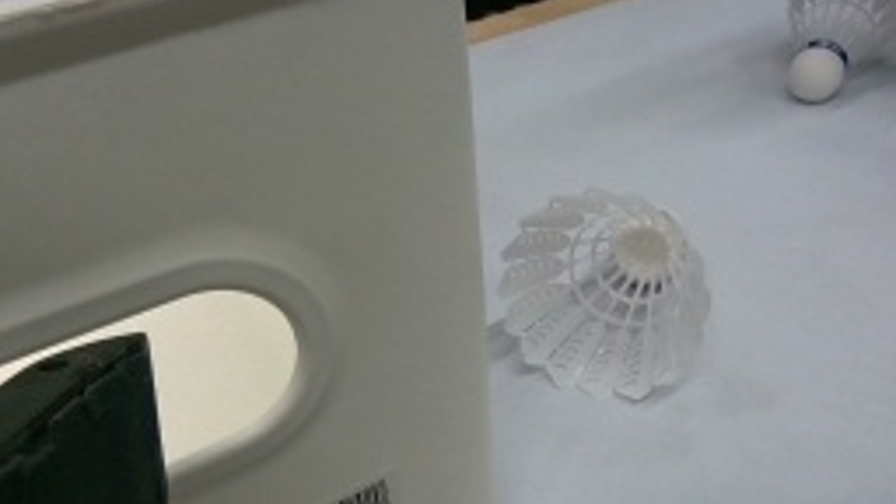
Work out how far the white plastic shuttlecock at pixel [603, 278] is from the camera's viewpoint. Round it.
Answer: 27 centimeters
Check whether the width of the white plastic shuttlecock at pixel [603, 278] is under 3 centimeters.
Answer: no
